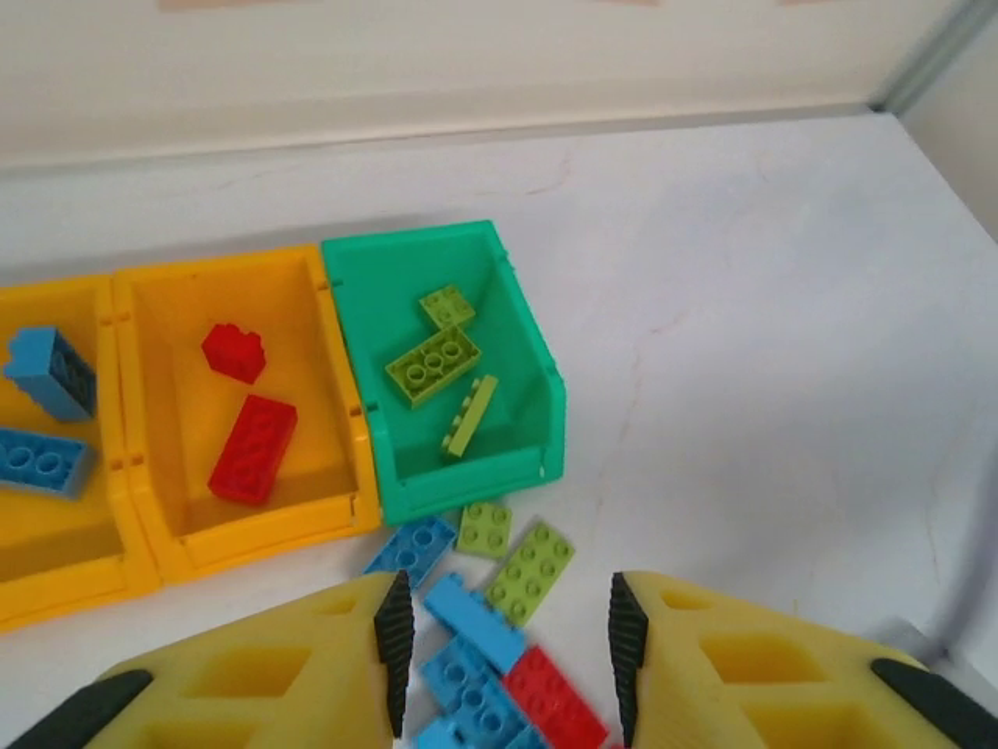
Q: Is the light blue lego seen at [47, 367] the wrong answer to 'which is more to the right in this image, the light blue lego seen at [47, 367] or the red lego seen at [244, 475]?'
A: yes
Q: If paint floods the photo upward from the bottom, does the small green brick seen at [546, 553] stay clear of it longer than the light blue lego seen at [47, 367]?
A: no
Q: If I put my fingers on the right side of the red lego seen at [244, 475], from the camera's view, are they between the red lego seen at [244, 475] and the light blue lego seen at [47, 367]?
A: no
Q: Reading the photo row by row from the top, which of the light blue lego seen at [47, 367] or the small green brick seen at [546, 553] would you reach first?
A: the light blue lego
